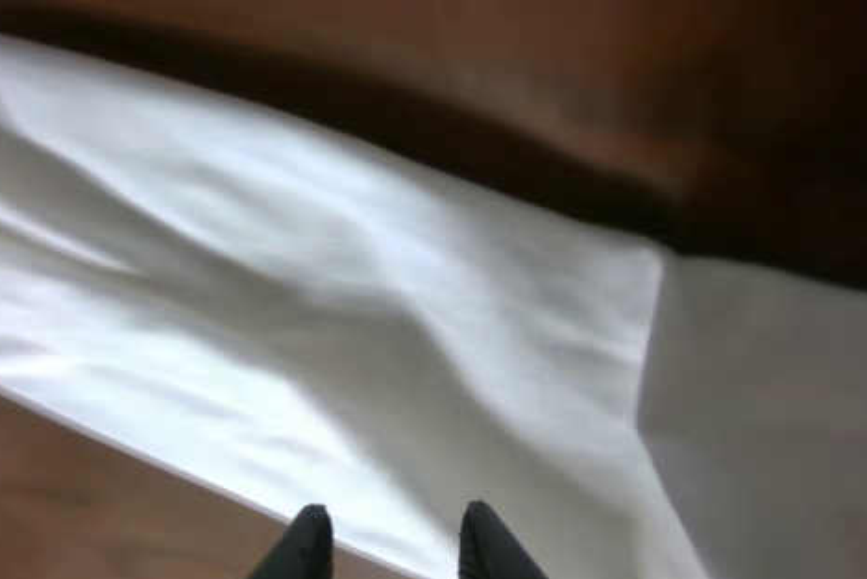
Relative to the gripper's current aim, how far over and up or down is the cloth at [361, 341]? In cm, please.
left: 0.9 centimeters; up: 0.2 centimeters
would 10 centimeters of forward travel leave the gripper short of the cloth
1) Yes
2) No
2) No
